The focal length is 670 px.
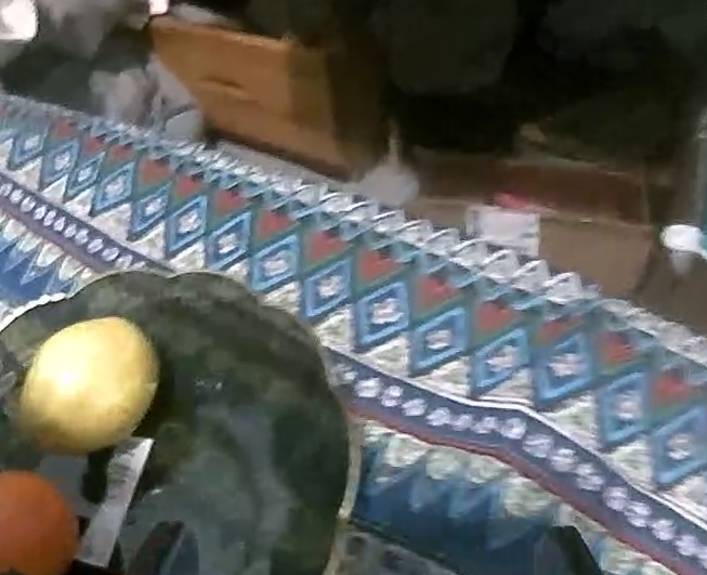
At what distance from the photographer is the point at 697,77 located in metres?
0.50

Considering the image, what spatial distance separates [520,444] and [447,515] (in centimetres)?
4.4

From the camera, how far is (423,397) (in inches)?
12.65

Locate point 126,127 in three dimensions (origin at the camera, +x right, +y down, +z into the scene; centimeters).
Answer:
(-16.9, -12.3, 47.2)

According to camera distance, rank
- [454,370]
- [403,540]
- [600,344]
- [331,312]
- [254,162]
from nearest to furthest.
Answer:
[403,540] → [600,344] → [454,370] → [331,312] → [254,162]

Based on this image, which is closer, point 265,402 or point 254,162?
point 265,402

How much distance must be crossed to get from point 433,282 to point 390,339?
0.04m

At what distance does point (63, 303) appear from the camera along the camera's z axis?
1.118ft

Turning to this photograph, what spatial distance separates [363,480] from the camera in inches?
11.79

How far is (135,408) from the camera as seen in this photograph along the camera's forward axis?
0.31 meters

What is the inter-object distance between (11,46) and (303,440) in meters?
0.55

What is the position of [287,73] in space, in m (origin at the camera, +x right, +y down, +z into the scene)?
(-0.085, -0.278, 0.832)

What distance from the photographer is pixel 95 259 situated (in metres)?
0.42

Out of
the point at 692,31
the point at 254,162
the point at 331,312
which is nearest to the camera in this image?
the point at 331,312

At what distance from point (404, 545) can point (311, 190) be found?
0.736 ft

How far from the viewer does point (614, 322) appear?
0.31m

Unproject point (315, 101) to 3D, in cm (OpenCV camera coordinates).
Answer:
(-4.9, -24.1, 84.0)

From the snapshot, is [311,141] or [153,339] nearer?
[153,339]

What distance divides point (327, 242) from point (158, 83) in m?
0.67

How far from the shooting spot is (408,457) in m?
0.30

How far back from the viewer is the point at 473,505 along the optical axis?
26.2cm

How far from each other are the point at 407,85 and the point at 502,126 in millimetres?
297

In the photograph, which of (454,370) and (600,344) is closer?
(600,344)
